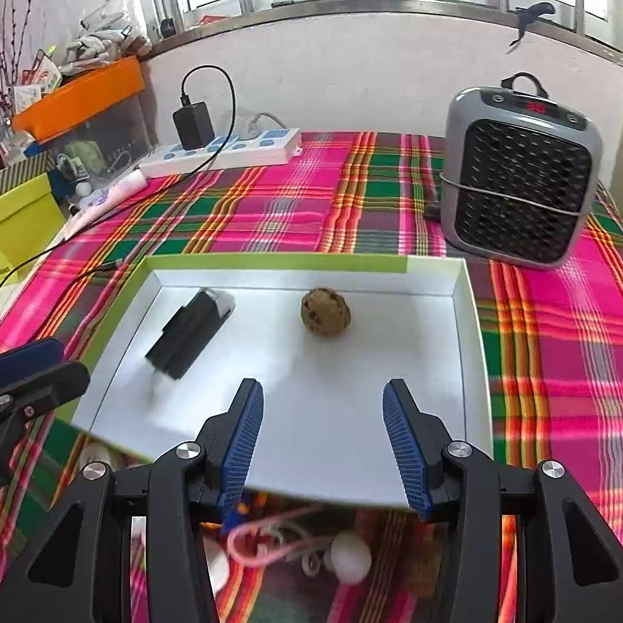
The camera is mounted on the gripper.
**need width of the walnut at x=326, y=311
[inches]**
Best guess: 1.1 in.

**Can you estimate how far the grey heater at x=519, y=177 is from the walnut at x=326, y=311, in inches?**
6.2 in

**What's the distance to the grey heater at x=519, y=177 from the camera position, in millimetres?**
Estimated at 176 mm.

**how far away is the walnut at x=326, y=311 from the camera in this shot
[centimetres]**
Depth: 19.3 cm.

